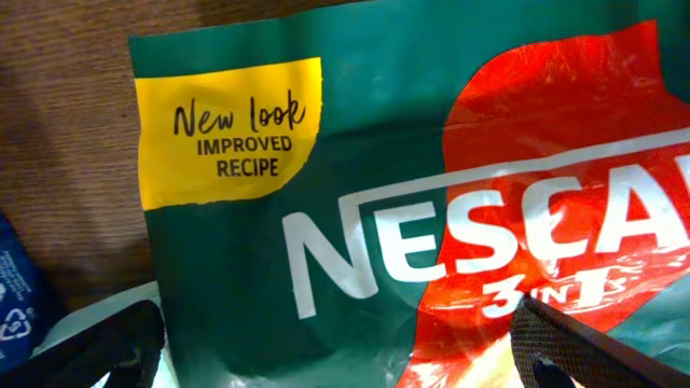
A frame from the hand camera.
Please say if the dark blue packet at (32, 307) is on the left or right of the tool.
Left.
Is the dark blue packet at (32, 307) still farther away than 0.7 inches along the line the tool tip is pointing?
Yes.
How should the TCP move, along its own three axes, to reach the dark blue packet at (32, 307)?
4.8 inches to the left, 1.1 inches down, 1.2 inches forward.
